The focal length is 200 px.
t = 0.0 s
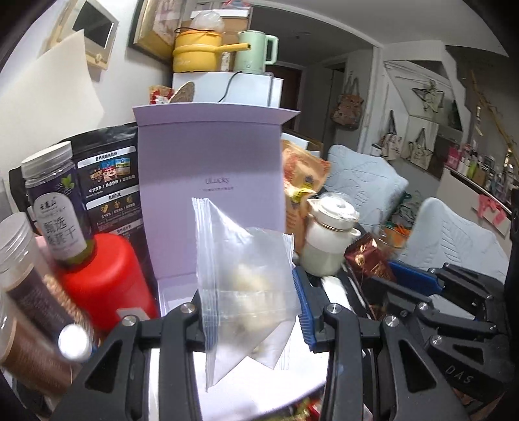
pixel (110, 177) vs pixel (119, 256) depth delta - 3.4 cm
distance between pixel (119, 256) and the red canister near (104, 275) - 2.9 cm
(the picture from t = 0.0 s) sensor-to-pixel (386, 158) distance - 163.7 cm
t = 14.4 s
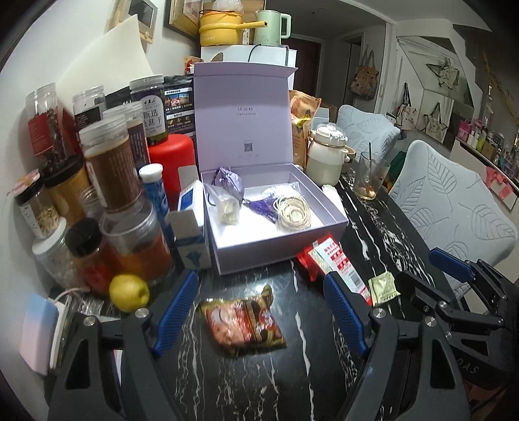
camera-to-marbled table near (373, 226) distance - 39.2 cm
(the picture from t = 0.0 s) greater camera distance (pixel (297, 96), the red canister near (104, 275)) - Pixel (297, 96)
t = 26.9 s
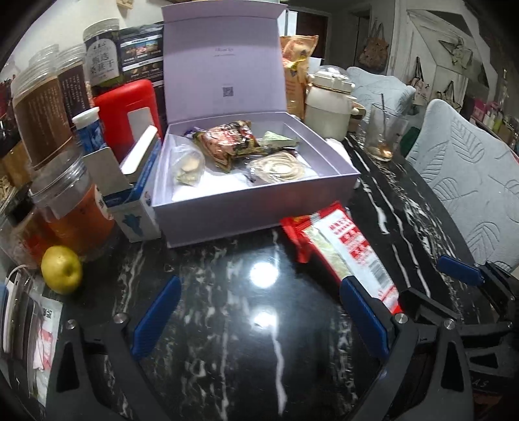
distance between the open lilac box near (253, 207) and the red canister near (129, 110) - 20.2 cm
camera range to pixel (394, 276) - 17.6 cm
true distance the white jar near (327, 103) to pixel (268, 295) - 33.5 cm
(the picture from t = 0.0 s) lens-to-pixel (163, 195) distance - 24.6 cm
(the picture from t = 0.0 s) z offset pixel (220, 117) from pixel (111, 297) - 10.6 cm
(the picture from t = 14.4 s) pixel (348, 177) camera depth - 56.9 cm
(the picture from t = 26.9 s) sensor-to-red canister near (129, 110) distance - 18.6 cm
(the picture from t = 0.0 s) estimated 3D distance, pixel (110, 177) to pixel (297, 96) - 387.3 cm
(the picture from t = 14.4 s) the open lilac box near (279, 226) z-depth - 36.8 cm
